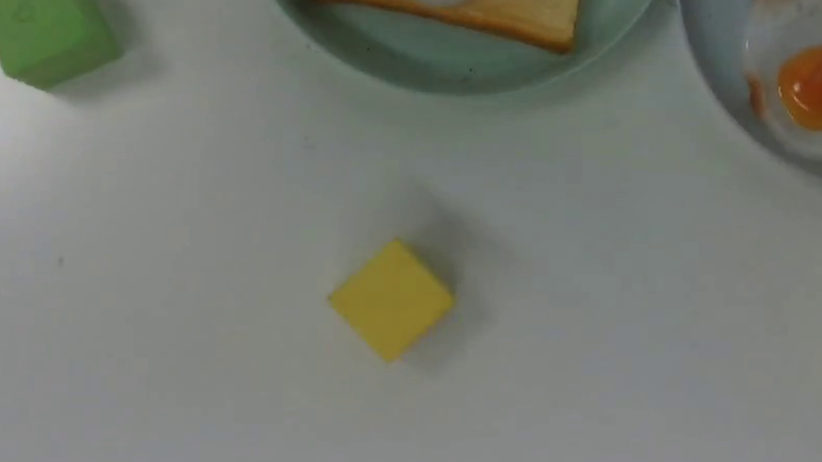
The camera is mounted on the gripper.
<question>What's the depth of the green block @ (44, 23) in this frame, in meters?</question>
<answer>0.348</answer>
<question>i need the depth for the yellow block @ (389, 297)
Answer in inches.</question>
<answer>14.0</answer>
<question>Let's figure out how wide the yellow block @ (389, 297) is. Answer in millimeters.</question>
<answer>36</answer>
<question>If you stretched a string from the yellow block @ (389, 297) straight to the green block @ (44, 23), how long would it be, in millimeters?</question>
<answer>162</answer>
